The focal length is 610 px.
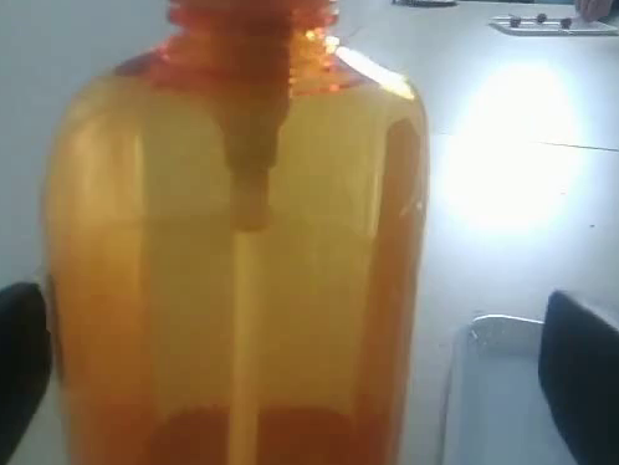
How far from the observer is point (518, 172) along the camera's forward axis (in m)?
0.611

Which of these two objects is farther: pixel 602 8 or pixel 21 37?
pixel 602 8

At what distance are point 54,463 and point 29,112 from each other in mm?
219

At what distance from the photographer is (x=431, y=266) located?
453 mm

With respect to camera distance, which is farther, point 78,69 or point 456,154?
point 456,154

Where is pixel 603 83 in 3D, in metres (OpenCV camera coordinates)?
(0.437, -0.221, 0.905)

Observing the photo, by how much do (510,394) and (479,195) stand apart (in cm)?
26.3

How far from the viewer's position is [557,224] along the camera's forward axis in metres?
0.514

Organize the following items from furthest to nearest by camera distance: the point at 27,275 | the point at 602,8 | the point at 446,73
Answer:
the point at 602,8 > the point at 446,73 > the point at 27,275

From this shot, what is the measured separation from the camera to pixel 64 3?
1.335 ft

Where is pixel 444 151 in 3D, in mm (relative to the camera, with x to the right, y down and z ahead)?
(147, -89, 664)

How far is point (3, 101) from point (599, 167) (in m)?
0.545

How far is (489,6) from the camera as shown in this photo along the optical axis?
1.613 m

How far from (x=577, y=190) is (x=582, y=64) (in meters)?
0.548

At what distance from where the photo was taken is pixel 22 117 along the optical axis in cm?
39.1

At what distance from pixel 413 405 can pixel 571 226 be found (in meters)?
0.259

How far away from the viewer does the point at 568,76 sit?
951 mm

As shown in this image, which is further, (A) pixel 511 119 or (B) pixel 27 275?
(A) pixel 511 119

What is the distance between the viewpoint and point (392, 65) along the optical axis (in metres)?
1.020

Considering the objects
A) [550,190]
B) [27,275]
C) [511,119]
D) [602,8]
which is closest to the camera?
[27,275]

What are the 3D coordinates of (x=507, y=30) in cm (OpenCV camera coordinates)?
(41.8, -42.6, 127.0)

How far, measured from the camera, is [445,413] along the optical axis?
12.81 inches

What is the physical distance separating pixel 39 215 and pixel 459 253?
306 mm
